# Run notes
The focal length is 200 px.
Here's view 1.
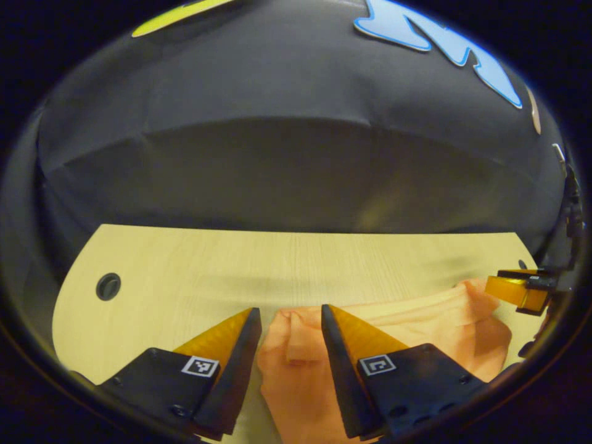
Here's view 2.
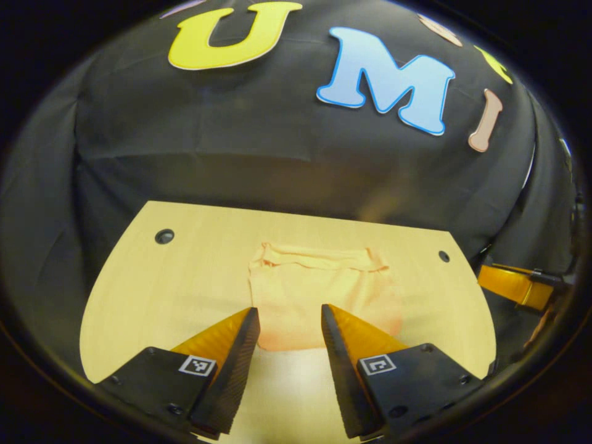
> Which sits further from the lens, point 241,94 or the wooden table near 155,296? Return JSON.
{"estimate": "point 241,94"}
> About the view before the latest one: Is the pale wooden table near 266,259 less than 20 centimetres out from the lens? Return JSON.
{"estimate": false}
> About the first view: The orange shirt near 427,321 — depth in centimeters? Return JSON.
{"estimate_cm": 17.5}
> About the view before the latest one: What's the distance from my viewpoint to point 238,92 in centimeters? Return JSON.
{"estimate_cm": 18.2}
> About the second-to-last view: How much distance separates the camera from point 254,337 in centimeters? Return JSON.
{"estimate_cm": 10.9}
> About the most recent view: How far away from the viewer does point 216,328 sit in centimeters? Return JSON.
{"estimate_cm": 10.0}
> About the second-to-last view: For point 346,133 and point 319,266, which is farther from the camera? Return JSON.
{"estimate": "point 319,266"}
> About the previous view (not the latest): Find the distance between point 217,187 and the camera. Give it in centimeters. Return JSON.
{"estimate_cm": 26.6}
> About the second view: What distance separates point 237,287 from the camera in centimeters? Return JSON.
{"estimate_cm": 38.8}
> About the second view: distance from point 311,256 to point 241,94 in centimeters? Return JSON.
{"estimate_cm": 50.3}
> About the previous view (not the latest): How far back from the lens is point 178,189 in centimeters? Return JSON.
{"estimate_cm": 26.3}
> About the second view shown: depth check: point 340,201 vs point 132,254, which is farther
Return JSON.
{"estimate": "point 340,201"}
